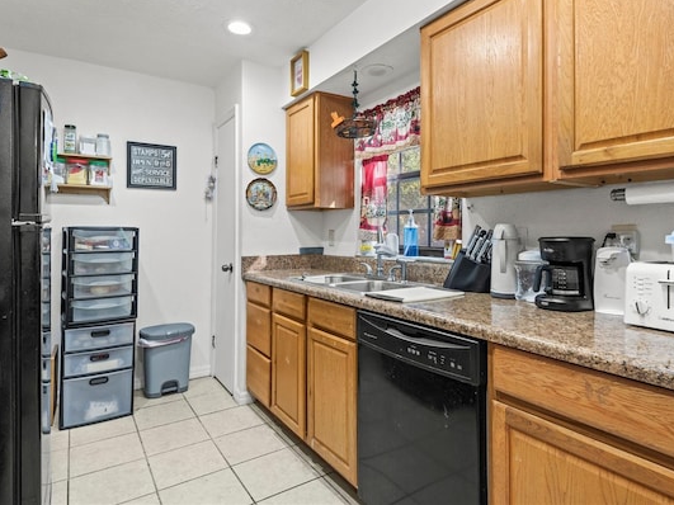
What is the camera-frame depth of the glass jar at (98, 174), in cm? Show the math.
Opposite edges: (99, 160), (99, 186)
Physical size parallel to the image plane ≈ 19.4 cm
Size in the image = 186 - 160 = 26 px
Focal length ≈ 400 px
Depth = focal length · physical size / size in the image = 400 · 19.4 / 26 = 298.5 cm
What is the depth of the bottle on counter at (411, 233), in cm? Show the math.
Opposite edges: (411, 209), (411, 257)
Physical size parallel to the image plane ≈ 29.6 cm
Size in the image = 257 - 209 = 48 px
Depth = focal length · physical size / size in the image = 400 · 29.6 / 48 = 246.7 cm
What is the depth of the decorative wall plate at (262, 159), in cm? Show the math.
Opposite edges: (262, 142), (262, 175)
Physical size parallel to the image plane ≈ 24.9 cm
Size in the image = 175 - 142 = 33 px
Depth = focal length · physical size / size in the image = 400 · 24.9 / 33 = 301.8 cm
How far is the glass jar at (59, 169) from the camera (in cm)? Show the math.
Opposite edges: (58, 157), (61, 184)
Physical size parallel to the image plane ≈ 19.2 cm
Size in the image = √((61 - 58)² + (184 - 157)²) = 27 px
Depth = focal length · physical size / size in the image = 400 · 19.2 / 27 = 284.4 cm
